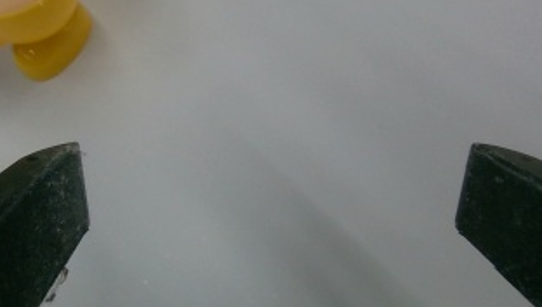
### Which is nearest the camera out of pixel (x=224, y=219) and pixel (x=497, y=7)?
Pixel (x=224, y=219).

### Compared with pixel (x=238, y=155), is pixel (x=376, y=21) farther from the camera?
Yes.

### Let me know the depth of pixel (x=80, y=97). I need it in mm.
Approx. 186mm.

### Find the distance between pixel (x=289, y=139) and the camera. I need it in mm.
Approx. 172mm.

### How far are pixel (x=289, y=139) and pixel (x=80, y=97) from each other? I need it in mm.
Approx. 109mm.

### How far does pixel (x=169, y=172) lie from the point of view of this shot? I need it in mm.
Approx. 167mm.

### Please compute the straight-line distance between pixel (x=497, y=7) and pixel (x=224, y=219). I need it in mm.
Approx. 173mm.

